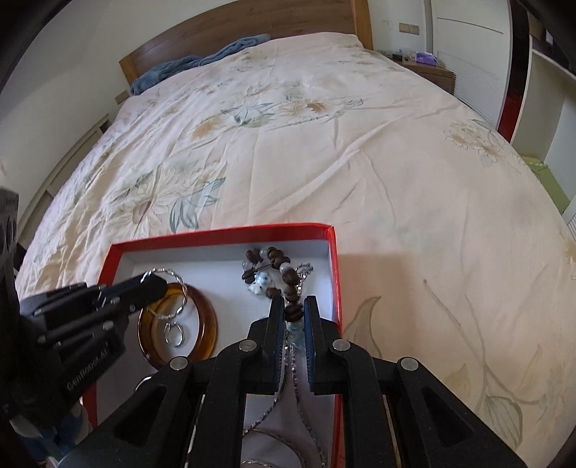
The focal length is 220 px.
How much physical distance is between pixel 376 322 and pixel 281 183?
0.475ft

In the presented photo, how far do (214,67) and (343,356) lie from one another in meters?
1.228

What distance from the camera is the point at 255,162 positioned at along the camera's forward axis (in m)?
0.231

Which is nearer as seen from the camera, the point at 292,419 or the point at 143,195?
the point at 292,419

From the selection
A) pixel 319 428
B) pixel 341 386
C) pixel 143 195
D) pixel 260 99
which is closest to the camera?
pixel 341 386

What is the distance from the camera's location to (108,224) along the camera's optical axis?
0.241 metres

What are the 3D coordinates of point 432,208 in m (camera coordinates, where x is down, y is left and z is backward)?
(-0.030, -0.113, -0.155)

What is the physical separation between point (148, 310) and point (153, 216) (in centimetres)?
12.2

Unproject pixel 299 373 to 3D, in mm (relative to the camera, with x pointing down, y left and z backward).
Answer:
(81, -4, -124)

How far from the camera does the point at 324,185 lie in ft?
0.628

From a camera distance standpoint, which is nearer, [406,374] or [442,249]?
[406,374]

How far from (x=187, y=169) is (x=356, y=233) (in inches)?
9.25

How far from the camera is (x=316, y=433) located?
0.100 metres

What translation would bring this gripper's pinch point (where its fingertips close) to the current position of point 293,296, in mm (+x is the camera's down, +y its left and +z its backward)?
(-5, 1, -7)

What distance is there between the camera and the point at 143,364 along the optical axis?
13.3 centimetres

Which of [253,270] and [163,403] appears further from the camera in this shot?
[253,270]

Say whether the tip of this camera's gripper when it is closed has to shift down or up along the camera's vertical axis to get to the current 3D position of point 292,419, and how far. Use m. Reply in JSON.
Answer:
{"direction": "down", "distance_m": 0.072}

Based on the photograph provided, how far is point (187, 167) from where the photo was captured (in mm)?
267

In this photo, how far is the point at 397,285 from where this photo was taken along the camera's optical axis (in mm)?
135

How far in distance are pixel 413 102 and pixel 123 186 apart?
526 millimetres

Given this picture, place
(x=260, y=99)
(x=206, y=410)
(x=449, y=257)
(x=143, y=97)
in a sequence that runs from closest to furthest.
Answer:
1. (x=206, y=410)
2. (x=449, y=257)
3. (x=260, y=99)
4. (x=143, y=97)

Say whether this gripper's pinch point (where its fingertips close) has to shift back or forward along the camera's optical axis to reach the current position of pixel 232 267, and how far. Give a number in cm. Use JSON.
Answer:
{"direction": "forward", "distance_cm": 3.8}

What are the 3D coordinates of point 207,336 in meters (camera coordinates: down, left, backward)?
(0.064, 0.060, -0.137)

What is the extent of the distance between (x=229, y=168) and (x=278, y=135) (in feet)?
0.258

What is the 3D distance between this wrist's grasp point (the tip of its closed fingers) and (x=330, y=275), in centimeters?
3.2

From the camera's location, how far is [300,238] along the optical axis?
143mm

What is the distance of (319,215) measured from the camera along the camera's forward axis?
0.178 m
